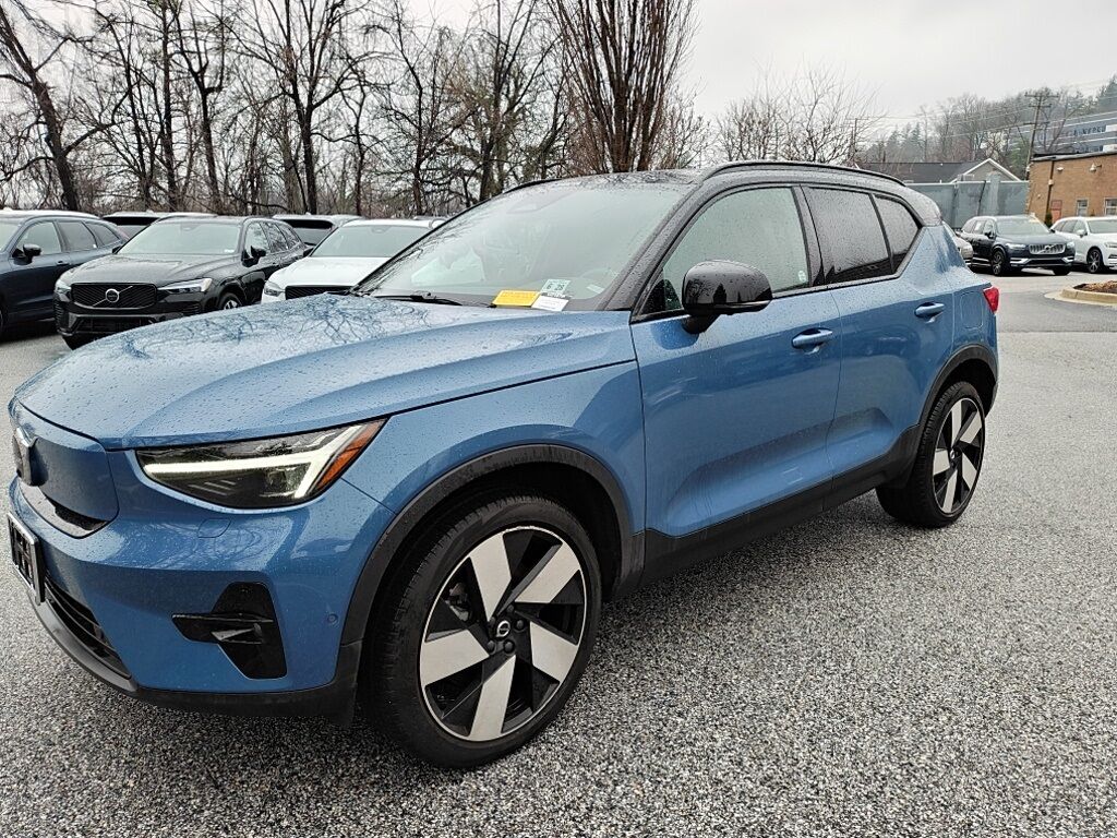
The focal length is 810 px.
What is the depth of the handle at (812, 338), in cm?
274.1
